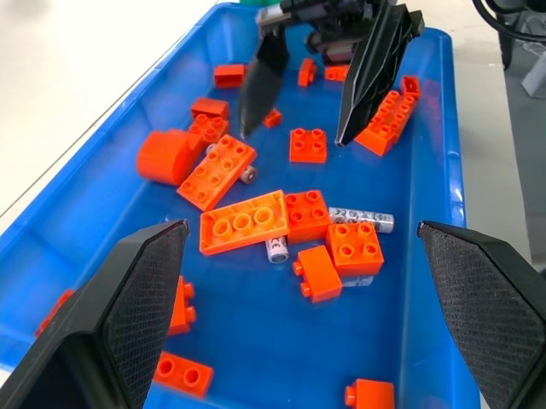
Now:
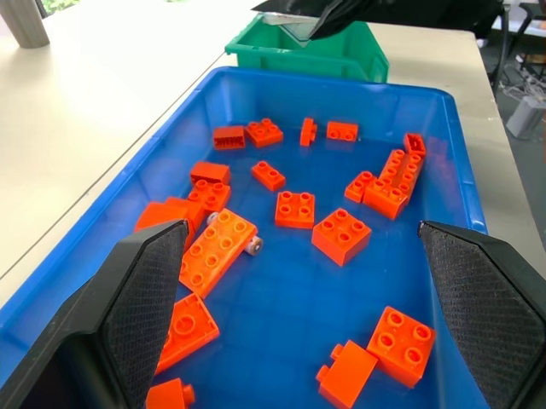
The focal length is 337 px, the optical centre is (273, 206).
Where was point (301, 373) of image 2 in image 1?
[285, 281]
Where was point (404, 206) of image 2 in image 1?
[393, 144]
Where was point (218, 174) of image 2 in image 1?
[218, 109]
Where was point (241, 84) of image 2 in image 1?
[242, 22]
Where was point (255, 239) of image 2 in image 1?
[249, 167]
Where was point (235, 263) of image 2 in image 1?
[231, 190]
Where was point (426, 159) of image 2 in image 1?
[420, 101]
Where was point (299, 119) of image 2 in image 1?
[298, 60]
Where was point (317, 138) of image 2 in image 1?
[315, 79]
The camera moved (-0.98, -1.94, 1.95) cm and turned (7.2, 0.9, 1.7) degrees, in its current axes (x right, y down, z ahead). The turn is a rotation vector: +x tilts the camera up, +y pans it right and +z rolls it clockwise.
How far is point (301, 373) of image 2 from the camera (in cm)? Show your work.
Same point in image 1: (285, 281)
Lens distortion: small
Corrected for the turn = (285, 281) rotated by (-7.2, -0.9, -1.7) degrees = (283, 327)
Shift in y = 327 - 373 = -46 px
Pixels from centre = 327 - 206 = 121 px
Depth = (focal length · move down - pixels from centre · move ahead) / shift = (337 · (-1.94) - 121 · 1.95) / (-46) = (-653.78 - 235.95) / (-46) = -889.73 / (-46) = 19.3 cm
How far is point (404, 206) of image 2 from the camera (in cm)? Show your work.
Same point in image 1: (393, 144)
Lens distortion: small
Corrected for the turn = (393, 144) rotated by (-7.2, -0.9, -1.7) degrees = (384, 184)
Shift in y = 184 - 206 = -22 px
Pixels from centre = 184 - 206 = -22 px
Depth = (focal length · move down - pixels from centre · move ahead) / shift = (337 · (-1.94) - (-22) · 1.95) / (-22) = (-653.78 - (-42.9)) / (-22) = -610.88 / (-22) = 27.8 cm
